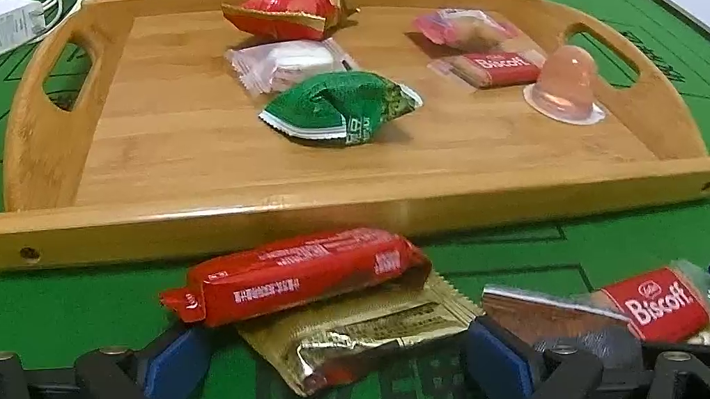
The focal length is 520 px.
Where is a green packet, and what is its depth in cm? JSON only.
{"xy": [338, 104], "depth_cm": 22.3}
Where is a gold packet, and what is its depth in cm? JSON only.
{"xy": [366, 337], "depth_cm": 15.5}
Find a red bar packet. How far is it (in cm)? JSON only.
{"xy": [297, 274], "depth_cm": 15.2}
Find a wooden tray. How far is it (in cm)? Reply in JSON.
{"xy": [345, 225], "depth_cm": 18.8}
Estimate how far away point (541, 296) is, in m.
0.163
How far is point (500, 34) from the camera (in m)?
0.319
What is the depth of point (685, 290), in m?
0.175
